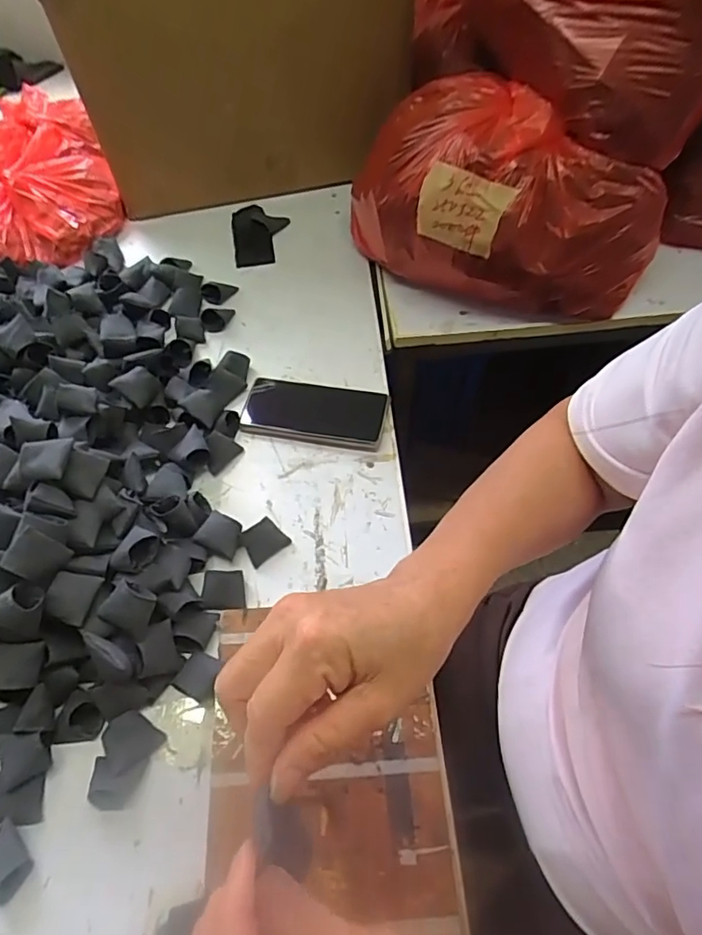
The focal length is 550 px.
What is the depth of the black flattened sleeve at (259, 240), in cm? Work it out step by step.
Opposite edges: (253, 204), (253, 267)
Real size ≈ 9.1 cm
Apparent size = 267 − 204 = 63 px
Depth = focal length × real size ÷ apparent size = 550 × 9.1 ÷ 63 = 79.4 cm
